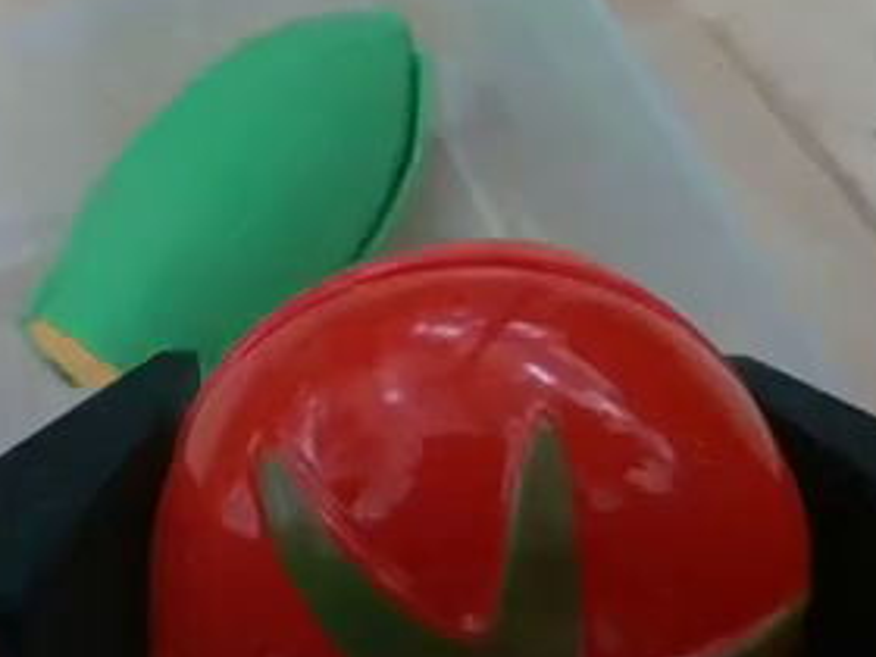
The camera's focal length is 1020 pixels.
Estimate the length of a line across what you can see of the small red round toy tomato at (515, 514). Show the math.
Actual size ≈ 4.8 cm
Edge pixels: (161, 514), (802, 514)
Size in pixels = 802 - 161 = 641 px
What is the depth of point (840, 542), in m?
0.082
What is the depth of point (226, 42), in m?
0.237
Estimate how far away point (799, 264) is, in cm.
19.5
